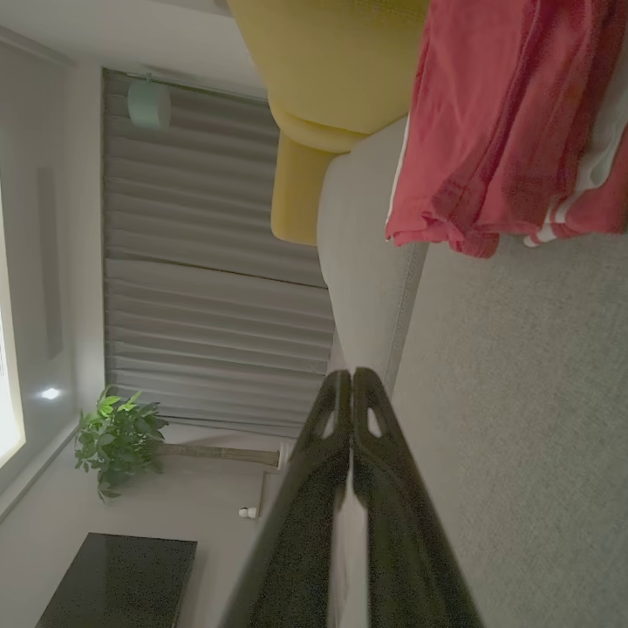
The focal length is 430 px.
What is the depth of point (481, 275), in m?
0.277
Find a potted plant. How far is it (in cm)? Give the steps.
Position in the image: (120, 437)
Edge pixels: (112, 497), (126, 400)
Apparent size = √((126 − 112)² + (497 − 400)²) = 98 px
Actual size ≈ 75.6 cm
Distance from the camera = focal length × actual size / apparent size = 430 × 75.6 / 98 = 331.7 cm
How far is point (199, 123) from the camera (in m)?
3.387
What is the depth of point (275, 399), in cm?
433.4
